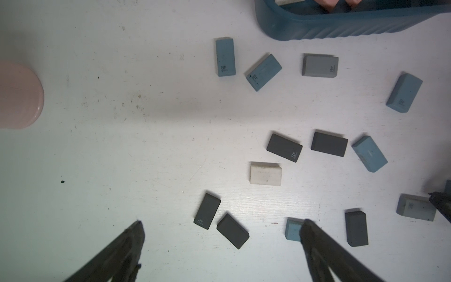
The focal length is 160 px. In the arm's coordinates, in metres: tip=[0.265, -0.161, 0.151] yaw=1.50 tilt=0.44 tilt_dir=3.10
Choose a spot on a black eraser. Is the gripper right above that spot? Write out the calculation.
Black eraser: at (229, 227)
Spot straight below the gripper: (224, 172)
Gap right in the image ≈ 0.006 m
Gap up in the image ≈ -0.076 m
Image right, in the arm's axes = (cos(yaw), sin(yaw)) = (cos(1.50), sin(1.50)) = (0.071, 0.997)
Image up, in the arm's axes = (-sin(yaw), cos(yaw)) = (-0.997, 0.071)
Move = gap right · image right + gap up · image up = 0.006 · (0.071, 0.997) + (-0.076) · (-0.997, 0.071) = (0.076, 0.001) m
New position = tip + move = (0.265, -0.161) + (0.076, 0.001) = (0.341, -0.160) m
Distance to move = √(0.076² + 0.001²) = 0.076 m
Lined up (within 0.02 m)? 0.076 ≥ 0.02, so no
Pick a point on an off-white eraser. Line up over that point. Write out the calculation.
Off-white eraser: at (265, 175)
Spot straight below the gripper: (224, 172)
Gap right in the image ≈ 0.058 m
Gap up in the image ≈ -0.003 m
Image right, in the arm's axes = (cos(yaw), sin(yaw)) = (cos(1.50), sin(1.50)) = (0.071, 0.997)
Image up, in the arm's axes = (-sin(yaw), cos(yaw)) = (-0.997, 0.071)
Move = gap right · image right + gap up · image up = 0.058 · (0.071, 0.997) + (-0.003) · (-0.997, 0.071) = (0.007, 0.058) m
New position = tip + move = (0.265, -0.161) + (0.007, 0.058) = (0.272, -0.103) m
Distance to move = √(0.007² + 0.058²) = 0.058 m
Lined up before the move (within 0.02 m)? 0.058 ≥ 0.02, so no
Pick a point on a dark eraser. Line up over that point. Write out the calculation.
Dark eraser: at (287, 149)
Spot straight below the gripper: (224, 172)
Gap right in the image ≈ 0.090 m
Gap up in the image ≈ 0.032 m
Image right, in the arm's axes = (cos(yaw), sin(yaw)) = (cos(1.50), sin(1.50)) = (0.071, 0.997)
Image up, in the arm's axes = (-sin(yaw), cos(yaw)) = (-0.997, 0.071)
Move = gap right · image right + gap up · image up = 0.090 · (0.071, 0.997) + 0.032 · (-0.997, 0.071) = (-0.026, 0.092) m
New position = tip + move = (0.265, -0.161) + (-0.026, 0.092) = (0.239, -0.069) m
Distance to move = √((-0.026)² + 0.092²) = 0.096 m
Lined up before the move (within 0.02 m)? 0.096 ≥ 0.02, so no
